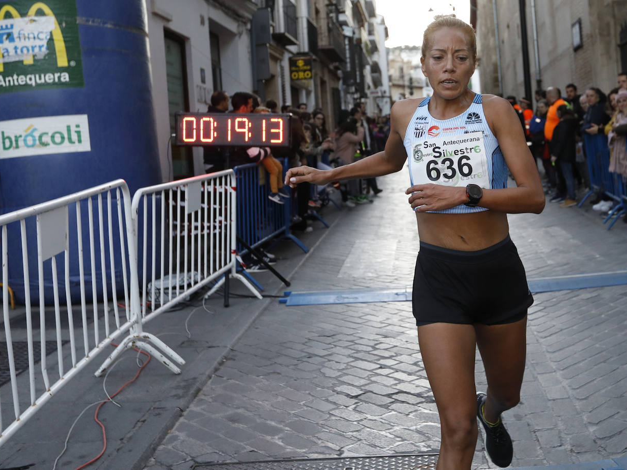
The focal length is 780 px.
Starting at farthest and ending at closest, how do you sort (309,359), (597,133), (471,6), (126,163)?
(471,6) → (597,133) → (126,163) → (309,359)

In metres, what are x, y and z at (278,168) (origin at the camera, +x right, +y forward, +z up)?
(-0.47, 10.45, 0.89)

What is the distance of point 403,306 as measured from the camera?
7.28 m

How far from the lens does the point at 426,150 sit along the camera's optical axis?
3.03 metres

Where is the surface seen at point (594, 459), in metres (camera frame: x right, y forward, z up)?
(1.32, 3.68, -1.06)

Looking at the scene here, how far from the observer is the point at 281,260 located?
34.0ft

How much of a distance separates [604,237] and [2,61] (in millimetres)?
7396

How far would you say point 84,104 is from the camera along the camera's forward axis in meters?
7.82

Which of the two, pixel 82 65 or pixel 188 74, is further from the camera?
pixel 188 74

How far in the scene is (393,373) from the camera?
5254 mm

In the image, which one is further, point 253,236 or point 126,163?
point 253,236

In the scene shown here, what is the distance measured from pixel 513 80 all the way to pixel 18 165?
3555cm

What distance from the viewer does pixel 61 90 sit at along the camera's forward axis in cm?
774

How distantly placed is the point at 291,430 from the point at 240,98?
6.65m

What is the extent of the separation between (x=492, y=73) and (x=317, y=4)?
20.2 m

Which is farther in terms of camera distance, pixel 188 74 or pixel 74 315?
pixel 188 74

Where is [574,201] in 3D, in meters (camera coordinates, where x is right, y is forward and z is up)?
(4.63, 13.94, 0.59)

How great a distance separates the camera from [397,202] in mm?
17096

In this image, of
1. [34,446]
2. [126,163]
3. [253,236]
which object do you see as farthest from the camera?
[253,236]

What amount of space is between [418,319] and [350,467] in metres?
1.10

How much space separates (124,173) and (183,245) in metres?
1.07

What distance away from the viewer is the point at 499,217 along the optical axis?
3057mm

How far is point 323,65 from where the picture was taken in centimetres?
3422
